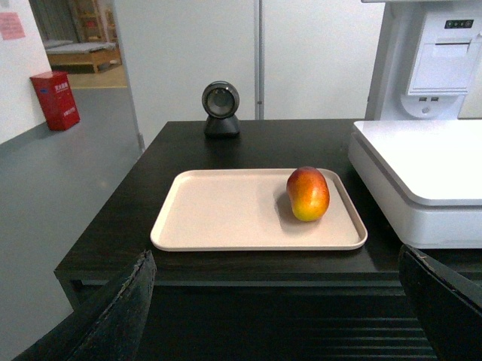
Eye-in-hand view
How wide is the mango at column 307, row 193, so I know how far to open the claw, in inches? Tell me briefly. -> The mango at column 307, row 193 measures 2.4 in across.
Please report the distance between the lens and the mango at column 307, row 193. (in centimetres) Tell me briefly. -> Measured from the camera, the mango at column 307, row 193 is 43.6 cm away.
